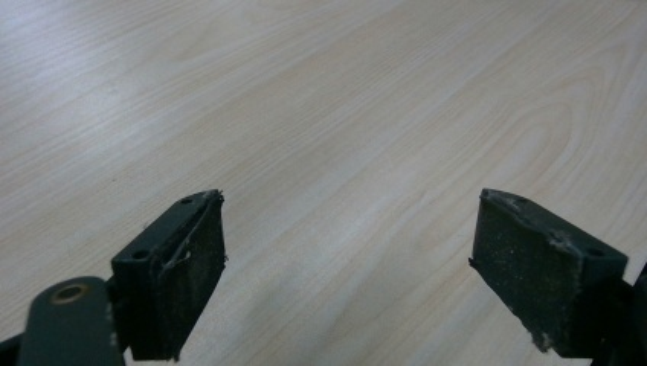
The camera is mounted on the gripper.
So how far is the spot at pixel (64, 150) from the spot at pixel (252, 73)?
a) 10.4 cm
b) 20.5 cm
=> a) 10.4 cm
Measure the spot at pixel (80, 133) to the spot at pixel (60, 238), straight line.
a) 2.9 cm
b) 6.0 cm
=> b) 6.0 cm
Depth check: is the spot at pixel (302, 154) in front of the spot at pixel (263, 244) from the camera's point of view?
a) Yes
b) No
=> b) No
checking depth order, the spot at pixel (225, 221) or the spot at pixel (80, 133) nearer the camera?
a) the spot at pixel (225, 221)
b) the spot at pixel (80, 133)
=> a) the spot at pixel (225, 221)
